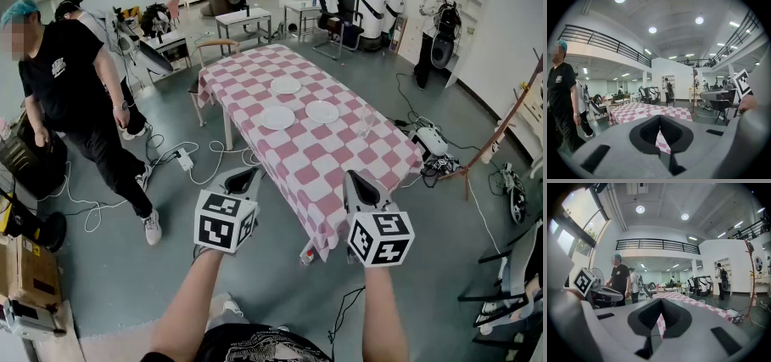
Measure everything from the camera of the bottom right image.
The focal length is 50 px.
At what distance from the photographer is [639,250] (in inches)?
106.53

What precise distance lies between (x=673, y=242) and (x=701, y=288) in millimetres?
3454

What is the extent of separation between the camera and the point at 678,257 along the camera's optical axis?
3.171 meters

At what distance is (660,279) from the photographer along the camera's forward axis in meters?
6.635

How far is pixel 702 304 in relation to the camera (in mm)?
345

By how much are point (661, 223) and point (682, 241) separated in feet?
6.947

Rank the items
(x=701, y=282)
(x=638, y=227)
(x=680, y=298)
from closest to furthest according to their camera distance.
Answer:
(x=680, y=298) → (x=701, y=282) → (x=638, y=227)

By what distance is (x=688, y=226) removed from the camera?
3.613 metres

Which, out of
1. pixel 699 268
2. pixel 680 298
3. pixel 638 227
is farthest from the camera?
pixel 699 268

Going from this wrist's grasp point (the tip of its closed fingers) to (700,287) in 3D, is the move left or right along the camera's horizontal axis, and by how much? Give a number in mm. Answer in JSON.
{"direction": "right", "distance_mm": 2067}

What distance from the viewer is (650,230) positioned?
3263 millimetres

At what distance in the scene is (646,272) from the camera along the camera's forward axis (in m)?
6.385

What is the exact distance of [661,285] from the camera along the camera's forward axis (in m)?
6.515

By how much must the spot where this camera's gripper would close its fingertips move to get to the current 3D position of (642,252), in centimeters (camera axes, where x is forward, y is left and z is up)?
(263.9, 100.4, 116.9)

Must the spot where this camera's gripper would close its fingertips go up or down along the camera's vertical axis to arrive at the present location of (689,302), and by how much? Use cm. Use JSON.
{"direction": "down", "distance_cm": 36.9}

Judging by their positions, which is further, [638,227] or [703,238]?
[703,238]

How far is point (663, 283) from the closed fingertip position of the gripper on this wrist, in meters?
6.647

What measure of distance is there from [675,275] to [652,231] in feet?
17.251

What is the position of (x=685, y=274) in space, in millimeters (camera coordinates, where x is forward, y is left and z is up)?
(6421, -3047, -214)

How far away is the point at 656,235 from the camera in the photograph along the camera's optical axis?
3300 millimetres

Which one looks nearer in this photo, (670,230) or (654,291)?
(654,291)

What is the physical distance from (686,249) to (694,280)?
2257 mm

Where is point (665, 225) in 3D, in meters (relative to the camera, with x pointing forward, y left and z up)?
(3.240, -0.346, 3.554)

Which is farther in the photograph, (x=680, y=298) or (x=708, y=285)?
(x=708, y=285)

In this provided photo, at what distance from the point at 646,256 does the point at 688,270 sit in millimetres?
5759

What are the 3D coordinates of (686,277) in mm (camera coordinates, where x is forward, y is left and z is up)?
(6369, -3275, -664)

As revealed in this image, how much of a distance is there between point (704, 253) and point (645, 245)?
4.219 meters
